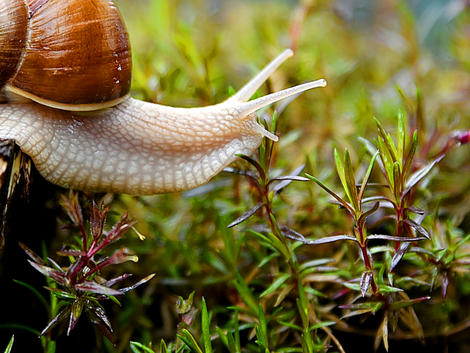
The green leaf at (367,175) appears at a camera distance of 144 millimeters.
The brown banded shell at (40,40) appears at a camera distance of 155 millimeters.
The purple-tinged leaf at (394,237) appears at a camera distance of 144 millimeters.
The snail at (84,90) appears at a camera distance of 157 millimeters.
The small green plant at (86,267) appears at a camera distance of 142 millimeters.
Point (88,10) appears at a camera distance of 156 millimeters.
